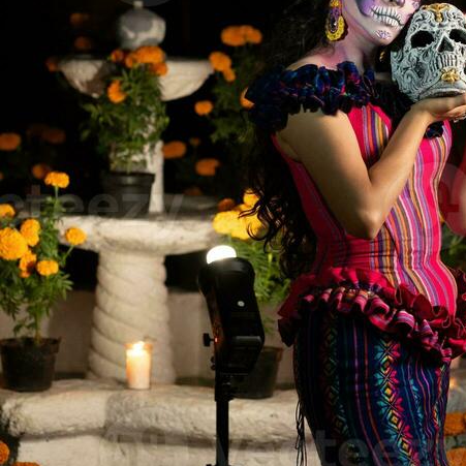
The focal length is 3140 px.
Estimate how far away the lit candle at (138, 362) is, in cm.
1012.5
